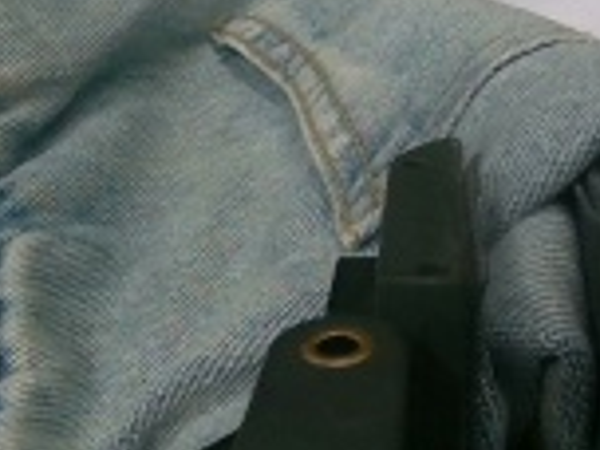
front-most of point (574, 223), point (357, 57) = point (574, 223)
distance camera to point (384, 392) (centimeters) = 6.8
range to point (546, 203) (centimeters) = 9.7
true distance point (574, 223) to point (546, 203) (centimeters) = 0.4
